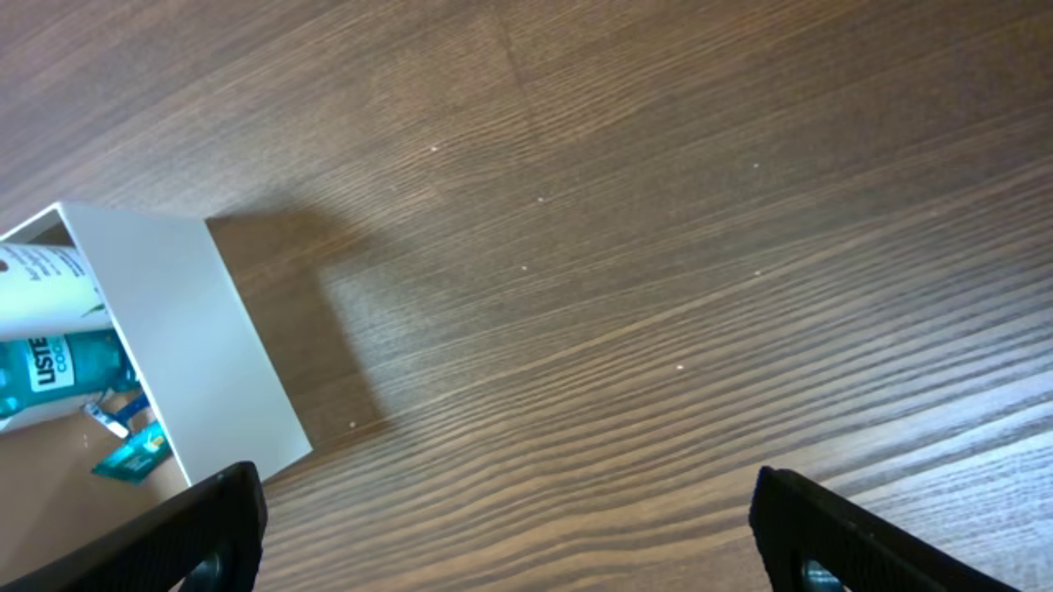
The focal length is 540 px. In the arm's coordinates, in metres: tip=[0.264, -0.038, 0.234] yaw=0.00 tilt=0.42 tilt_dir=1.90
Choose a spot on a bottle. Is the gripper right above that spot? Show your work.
Bottle: at (74, 364)
Spot straight below the gripper: (578, 337)
Gap right in the picture: about -0.297 m
Gap up in the picture: about -0.017 m
Picture right, in the arm's axes = (cos(yaw), sin(yaw)) = (cos(0.00), sin(0.00)) = (1.000, 0.000)
Picture up, in the arm's axes = (-sin(yaw), cos(yaw)) = (0.000, 1.000)
Move = gap right * picture right + gap up * picture up = -0.297 * (1.000, 0.000) + (-0.017) * (0.000, 1.000) = (-0.297, -0.017) m
New position = tip + move = (0.264, -0.038) + (-0.297, -0.017) = (-0.033, -0.055) m
Distance to move = sqrt((-0.297)^2 + (-0.017)^2) = 0.297 m
Lined up (within 0.02 m)? 0.297 >= 0.02, so no
